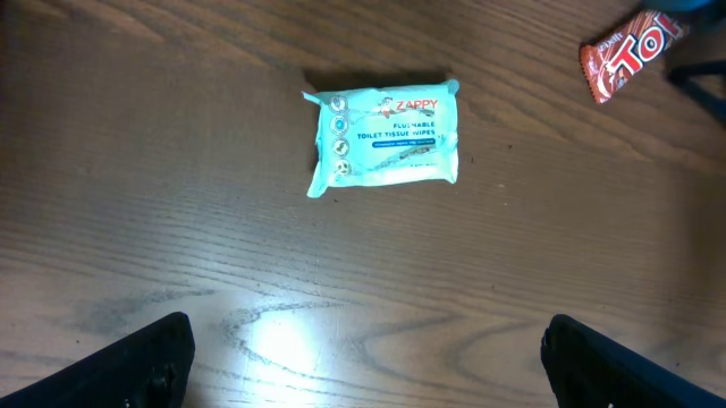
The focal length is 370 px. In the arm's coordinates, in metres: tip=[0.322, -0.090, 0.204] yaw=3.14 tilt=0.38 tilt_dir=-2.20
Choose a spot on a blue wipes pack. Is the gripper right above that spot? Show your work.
Blue wipes pack: pixel (387, 139)
Going straight down, the gripper lands at: (303, 207)
Error right in the picture ~ 0.060 m
Error up in the picture ~ 0.054 m
Picture right, in the arm's axes = (cos(yaw), sin(yaw)) = (cos(3.14), sin(3.14)) = (-1.000, 0.002)
Picture up, in the arm's axes = (-sin(yaw), cos(yaw)) = (-0.002, -1.000)
Move = error right * picture right + error up * picture up = 0.060 * (-1.000, 0.002) + 0.054 * (-0.002, -1.000) = (-0.060, -0.054) m
New position = tip + move = (0.322, -0.090) + (-0.060, -0.054) = (0.262, -0.144) m
Length of the move = sqrt((-0.060)**2 + (-0.054)**2) = 0.081 m
Lined up (within 0.02 m)? 0.081 >= 0.02, so no
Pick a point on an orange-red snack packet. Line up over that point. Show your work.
Orange-red snack packet: pixel (614, 58)
Going straight down, the gripper lands at: (303, 207)
Error right in the picture ~ 0.282 m
Error up in the picture ~ 0.131 m
Picture right, in the arm's axes = (cos(yaw), sin(yaw)) = (cos(3.14), sin(3.14)) = (-1.000, 0.002)
Picture up, in the arm's axes = (-sin(yaw), cos(yaw)) = (-0.002, -1.000)
Move = error right * picture right + error up * picture up = 0.282 * (-1.000, 0.002) + 0.131 * (-0.002, -1.000) = (-0.282, -0.130) m
New position = tip + move = (0.322, -0.090) + (-0.282, -0.130) = (0.040, -0.220) m
Length of the move = sqrt((-0.282)**2 + (-0.130)**2) = 0.311 m
Lined up before the move (within 0.02 m)? 0.311 >= 0.02, so no
